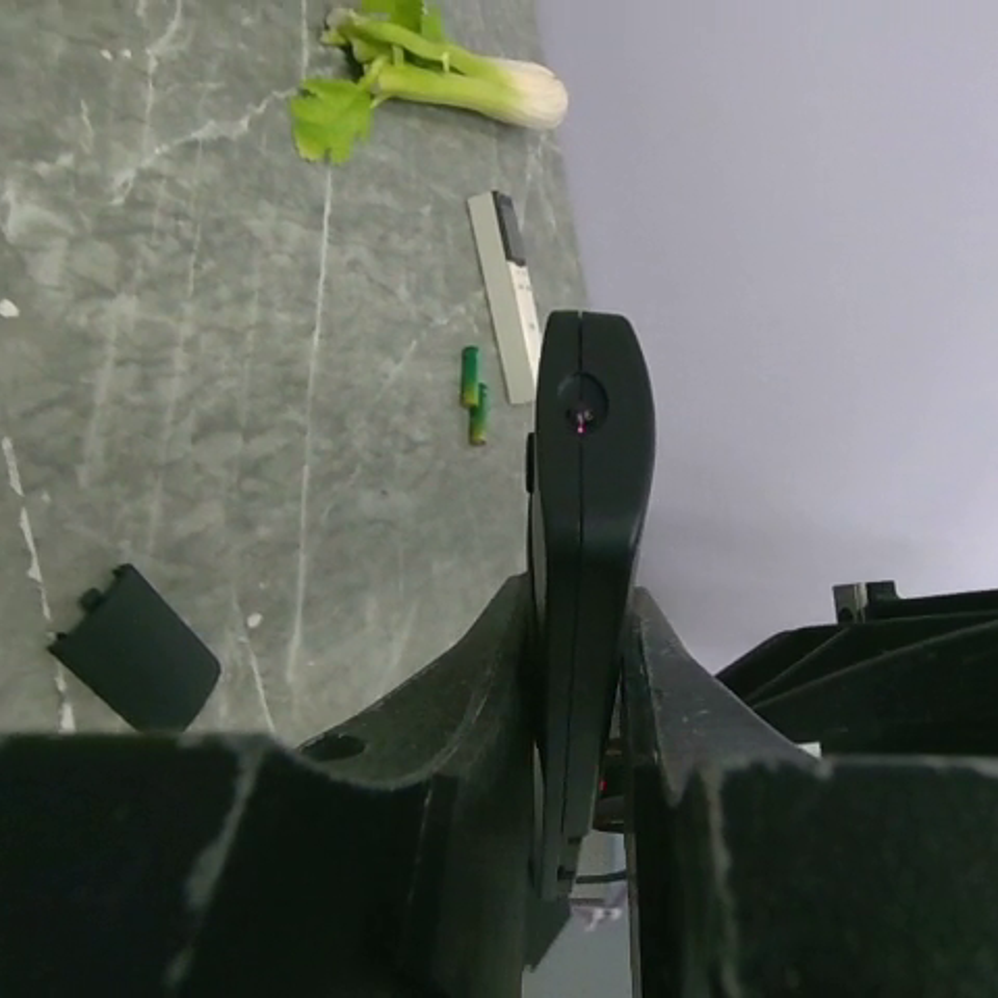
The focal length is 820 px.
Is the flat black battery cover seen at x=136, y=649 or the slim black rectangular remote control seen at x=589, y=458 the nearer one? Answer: the slim black rectangular remote control
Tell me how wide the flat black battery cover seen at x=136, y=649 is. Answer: 3.6 centimeters
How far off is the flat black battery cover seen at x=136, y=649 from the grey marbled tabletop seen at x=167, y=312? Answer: 13.2 centimeters
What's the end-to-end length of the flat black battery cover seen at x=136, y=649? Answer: 5.8 centimeters
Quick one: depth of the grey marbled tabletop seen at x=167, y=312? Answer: 31.8 centimeters
